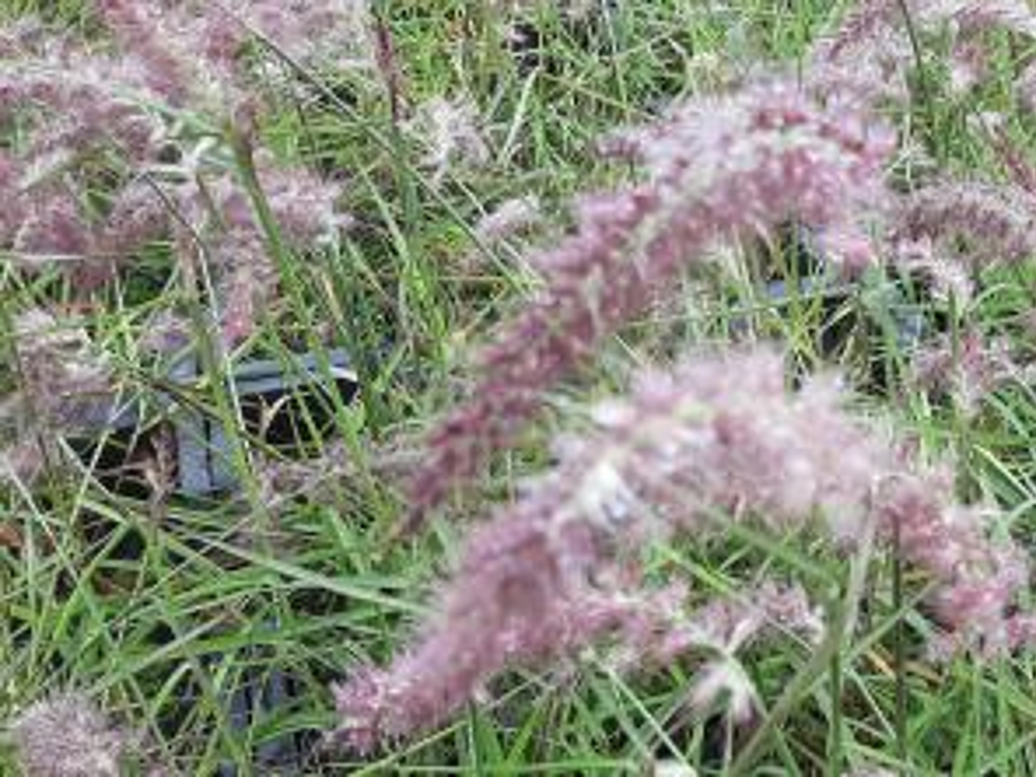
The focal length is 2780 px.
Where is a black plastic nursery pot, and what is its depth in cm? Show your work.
Position in the image: (204, 435)
Edge pixels: (89, 449), (358, 383)
Size in the image = √((358 − 89)² + (449 − 383)²) = 277 px
Actual size ≈ 10.0 cm
Depth = focal length × actual size / size in the image = 2780 × 10.0 / 277 = 100.4 cm
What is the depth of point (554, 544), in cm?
47.6
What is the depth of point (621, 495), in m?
0.482
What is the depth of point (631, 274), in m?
0.501
